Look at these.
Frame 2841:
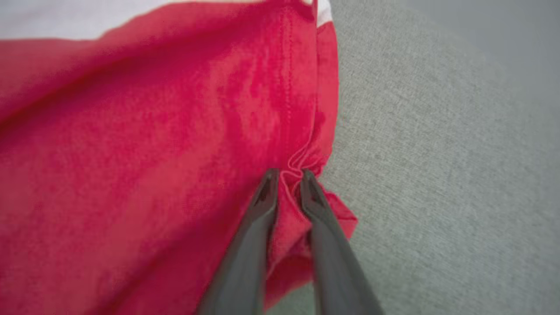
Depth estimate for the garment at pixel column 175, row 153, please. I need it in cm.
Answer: around 9.5 centimeters
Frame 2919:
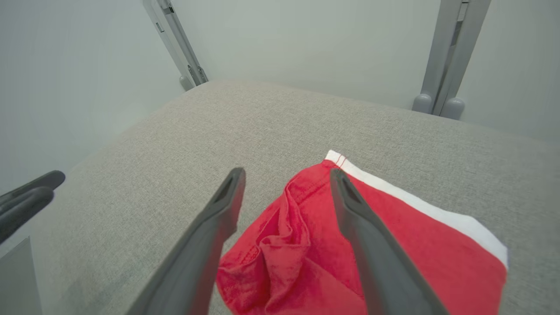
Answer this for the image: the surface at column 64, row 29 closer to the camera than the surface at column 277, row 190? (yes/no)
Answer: no
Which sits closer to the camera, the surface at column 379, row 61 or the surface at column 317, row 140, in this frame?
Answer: the surface at column 317, row 140
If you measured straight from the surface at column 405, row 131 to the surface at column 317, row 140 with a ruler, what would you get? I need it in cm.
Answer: around 11.1 centimeters
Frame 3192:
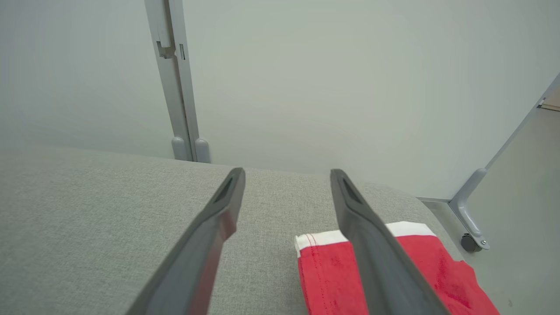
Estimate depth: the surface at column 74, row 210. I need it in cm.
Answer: around 26.5 centimeters
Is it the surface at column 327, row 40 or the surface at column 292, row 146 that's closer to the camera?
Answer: the surface at column 327, row 40
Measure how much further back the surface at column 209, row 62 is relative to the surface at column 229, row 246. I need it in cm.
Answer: around 27.9 centimeters
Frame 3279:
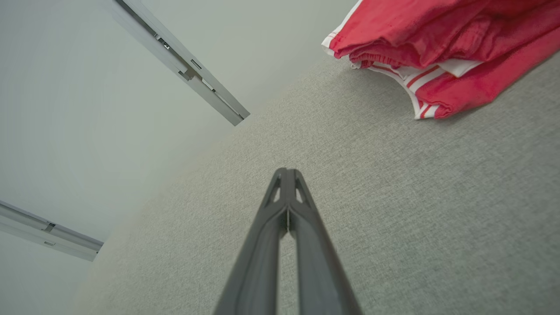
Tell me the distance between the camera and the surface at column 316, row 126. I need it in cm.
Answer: around 25.6 centimeters
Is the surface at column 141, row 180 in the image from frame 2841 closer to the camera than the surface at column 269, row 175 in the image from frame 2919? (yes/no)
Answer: yes
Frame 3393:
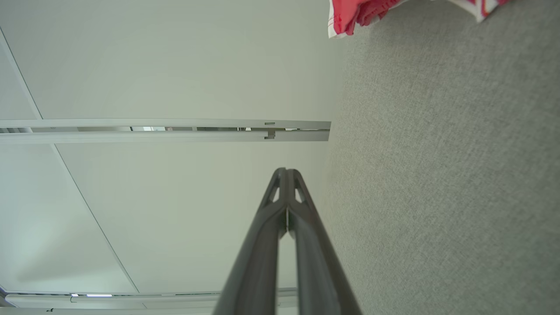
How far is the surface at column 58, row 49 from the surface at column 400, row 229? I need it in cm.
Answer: around 81.5 centimeters
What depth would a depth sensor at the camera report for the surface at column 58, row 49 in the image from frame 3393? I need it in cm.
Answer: around 51.5 centimeters
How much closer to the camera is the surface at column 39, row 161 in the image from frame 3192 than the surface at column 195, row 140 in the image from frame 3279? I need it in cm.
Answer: 38.5 centimeters
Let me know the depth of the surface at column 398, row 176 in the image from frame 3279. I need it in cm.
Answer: around 16.3 centimeters
